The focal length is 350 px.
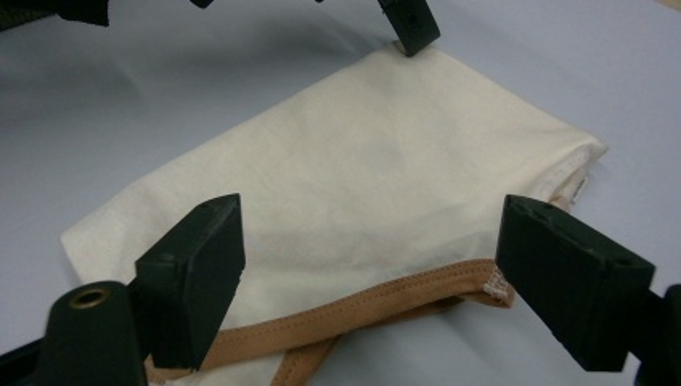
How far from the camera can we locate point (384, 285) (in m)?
0.136

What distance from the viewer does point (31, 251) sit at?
0.155m

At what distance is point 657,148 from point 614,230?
0.231ft

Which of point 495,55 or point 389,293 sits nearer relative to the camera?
point 389,293

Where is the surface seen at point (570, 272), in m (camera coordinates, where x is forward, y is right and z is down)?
(0.071, 0.047, 0.016)

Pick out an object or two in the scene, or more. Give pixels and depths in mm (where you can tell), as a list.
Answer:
- stitched tan hem band (378, 303)
- cloth (362, 176): 178 mm

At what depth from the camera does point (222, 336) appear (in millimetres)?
133

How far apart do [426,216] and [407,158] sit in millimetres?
36

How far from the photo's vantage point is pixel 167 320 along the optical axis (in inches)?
2.53

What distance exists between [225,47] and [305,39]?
0.054 m

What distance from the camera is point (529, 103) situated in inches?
8.43

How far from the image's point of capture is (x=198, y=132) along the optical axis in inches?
7.60

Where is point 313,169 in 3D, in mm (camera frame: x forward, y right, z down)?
(180, -13, -12)

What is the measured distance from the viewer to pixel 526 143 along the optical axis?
198mm

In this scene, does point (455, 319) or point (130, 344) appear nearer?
point (130, 344)

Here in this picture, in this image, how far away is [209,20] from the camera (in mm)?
244

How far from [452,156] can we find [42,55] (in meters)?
0.261

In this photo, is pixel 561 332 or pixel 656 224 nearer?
pixel 561 332
